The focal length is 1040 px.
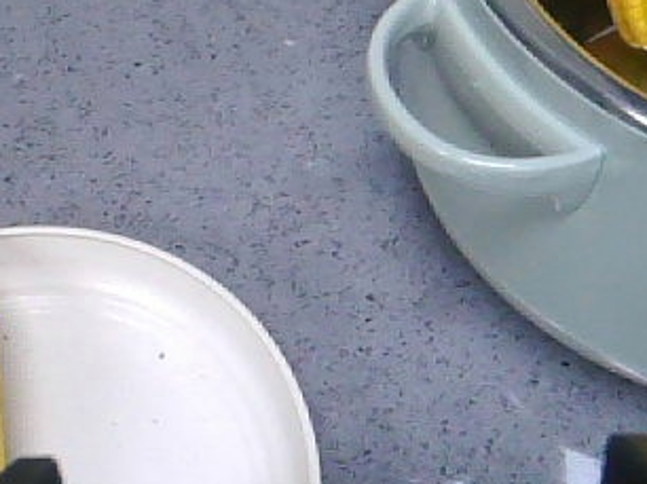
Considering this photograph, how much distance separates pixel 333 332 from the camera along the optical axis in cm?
37.3

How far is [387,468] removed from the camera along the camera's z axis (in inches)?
13.62

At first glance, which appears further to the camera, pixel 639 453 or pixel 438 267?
pixel 438 267

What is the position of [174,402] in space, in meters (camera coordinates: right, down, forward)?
(-0.050, 0.054, 0.350)

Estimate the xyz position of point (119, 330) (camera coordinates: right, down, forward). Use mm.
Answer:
(-70, 31, 363)

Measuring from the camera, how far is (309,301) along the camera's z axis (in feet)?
1.246

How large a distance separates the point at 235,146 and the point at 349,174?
0.155ft

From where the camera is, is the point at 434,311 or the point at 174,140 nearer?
the point at 434,311

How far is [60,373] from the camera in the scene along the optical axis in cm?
35.7

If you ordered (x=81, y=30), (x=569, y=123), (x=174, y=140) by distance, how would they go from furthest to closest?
(x=81, y=30) > (x=174, y=140) > (x=569, y=123)

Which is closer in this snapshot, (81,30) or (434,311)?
(434,311)

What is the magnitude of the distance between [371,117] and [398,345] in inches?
4.06

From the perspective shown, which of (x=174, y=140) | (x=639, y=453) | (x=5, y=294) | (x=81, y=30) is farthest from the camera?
(x=81, y=30)

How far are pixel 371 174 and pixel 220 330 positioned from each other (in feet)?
0.316

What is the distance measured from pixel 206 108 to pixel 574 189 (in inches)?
7.75

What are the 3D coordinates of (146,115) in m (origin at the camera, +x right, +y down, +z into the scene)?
(-0.072, -0.051, 0.426)

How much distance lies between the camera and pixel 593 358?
33.1 cm

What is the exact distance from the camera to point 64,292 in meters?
0.367

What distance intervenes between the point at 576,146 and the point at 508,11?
0.040 m

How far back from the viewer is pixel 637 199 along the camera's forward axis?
267 mm

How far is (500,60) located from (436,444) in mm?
137

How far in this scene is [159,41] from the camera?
1.467 ft

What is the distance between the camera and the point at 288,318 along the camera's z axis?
0.376 m
